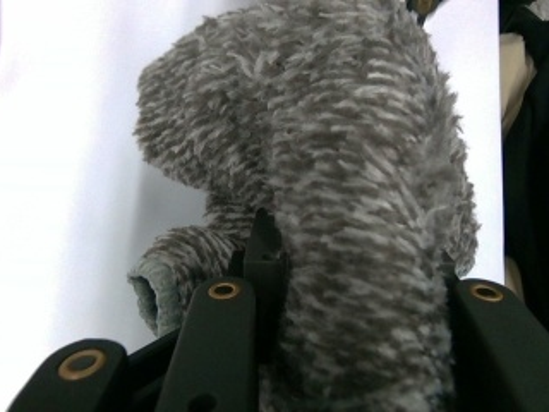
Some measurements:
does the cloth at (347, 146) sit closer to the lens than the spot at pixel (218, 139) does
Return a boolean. true
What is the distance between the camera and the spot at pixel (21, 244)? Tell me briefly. In this image, the depth of the spot at pixel (21, 244) is roughly 182 mm.
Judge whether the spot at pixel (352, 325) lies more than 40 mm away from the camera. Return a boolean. true
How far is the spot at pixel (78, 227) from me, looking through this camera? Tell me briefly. Seen from the camera, the spot at pixel (78, 227) lies at a depth of 184 mm.
